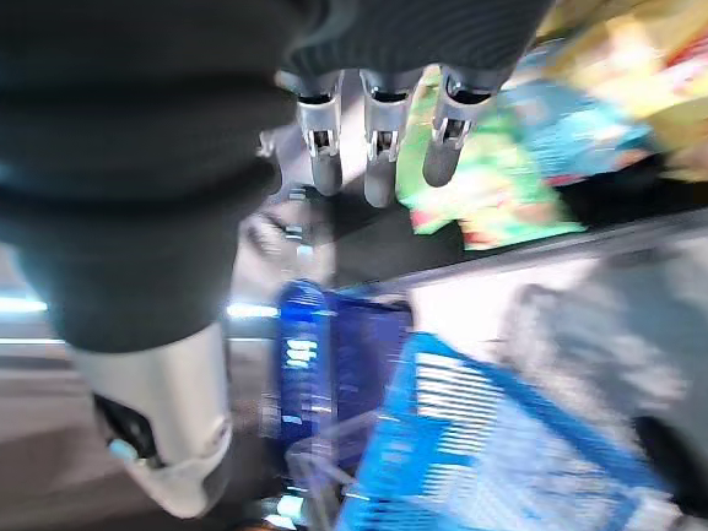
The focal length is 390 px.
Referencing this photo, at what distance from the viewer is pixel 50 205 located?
57 millimetres

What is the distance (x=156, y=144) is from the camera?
0.179 ft

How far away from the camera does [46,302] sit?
7.1 centimetres

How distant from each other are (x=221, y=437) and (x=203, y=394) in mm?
24

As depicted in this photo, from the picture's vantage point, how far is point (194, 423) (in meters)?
0.10

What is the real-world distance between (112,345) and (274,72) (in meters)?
0.07

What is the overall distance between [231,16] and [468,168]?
69.2 cm

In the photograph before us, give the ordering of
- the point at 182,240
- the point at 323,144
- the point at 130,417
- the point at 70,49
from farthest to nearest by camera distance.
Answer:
the point at 323,144 > the point at 130,417 > the point at 182,240 > the point at 70,49

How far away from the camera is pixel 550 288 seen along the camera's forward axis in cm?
71.6

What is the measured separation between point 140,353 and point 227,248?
3.2 centimetres

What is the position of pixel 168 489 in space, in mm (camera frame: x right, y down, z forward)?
(-58, 71, 115)

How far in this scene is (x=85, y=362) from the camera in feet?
0.27

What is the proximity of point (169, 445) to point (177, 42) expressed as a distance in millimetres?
101

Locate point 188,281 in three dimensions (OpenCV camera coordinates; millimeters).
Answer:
(-33, 3, 74)

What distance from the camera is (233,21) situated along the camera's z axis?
0.05 metres

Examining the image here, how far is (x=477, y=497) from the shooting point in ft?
1.87

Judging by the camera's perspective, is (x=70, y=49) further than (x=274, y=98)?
No

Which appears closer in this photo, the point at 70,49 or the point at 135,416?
the point at 70,49

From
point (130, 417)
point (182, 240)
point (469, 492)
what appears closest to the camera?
point (182, 240)

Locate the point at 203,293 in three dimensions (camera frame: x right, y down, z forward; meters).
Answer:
(-0.032, 0.006, 0.079)

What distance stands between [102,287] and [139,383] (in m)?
0.03

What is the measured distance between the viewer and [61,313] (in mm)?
73
